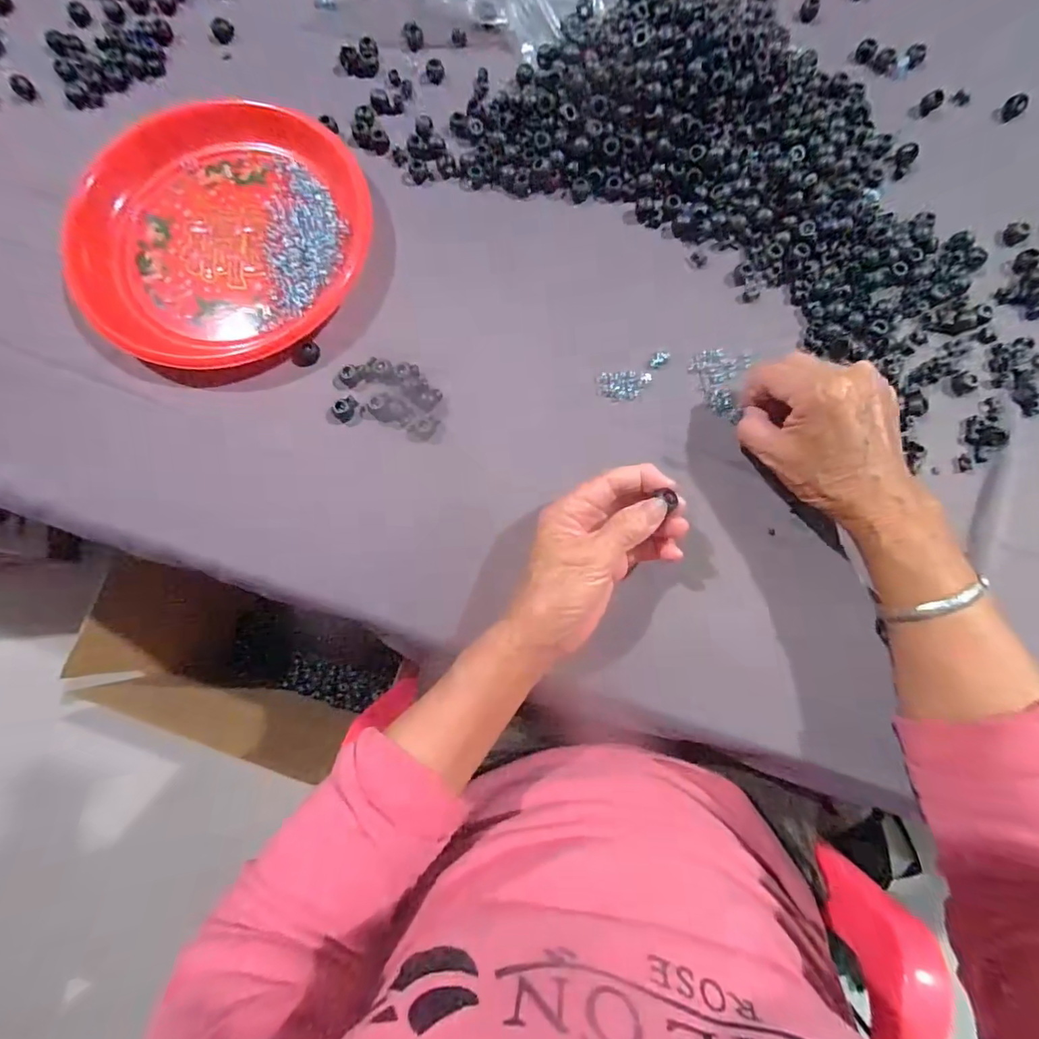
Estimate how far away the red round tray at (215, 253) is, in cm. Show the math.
Edge pixels: (61, 235), (372, 235)
Actual size ≈ 24.1 cm
Size in the image = 372 − 61 = 311 px
Focal length ≈ 480 px
Distance = focal length × actual size ÷ size in the image = 480 × 24.1 ÷ 311 = 37.2 cm
